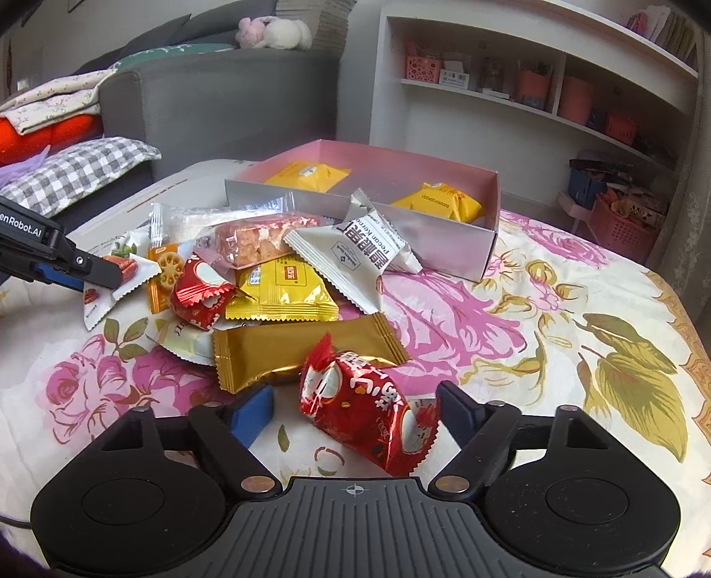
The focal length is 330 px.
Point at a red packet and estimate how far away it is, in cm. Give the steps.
Pixel: (349, 398)
Edge pixels: (302, 369), (430, 447)
Size in pixels = √((430 − 302)² + (447 − 369)²) = 150 px
Physical size ≈ 5.8 cm
Depth = focal length × physical size ÷ size in pixels = 330 × 5.8 ÷ 150 = 12.8 cm
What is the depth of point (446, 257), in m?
0.252
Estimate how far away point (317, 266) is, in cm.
21.3
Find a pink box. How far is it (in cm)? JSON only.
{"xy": [453, 247], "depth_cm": 24.5}
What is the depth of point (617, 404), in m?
0.166
